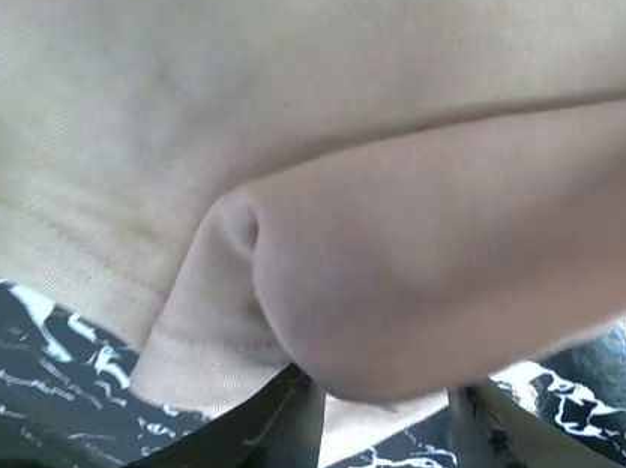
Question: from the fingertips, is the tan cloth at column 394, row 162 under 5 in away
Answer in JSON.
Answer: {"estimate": true}

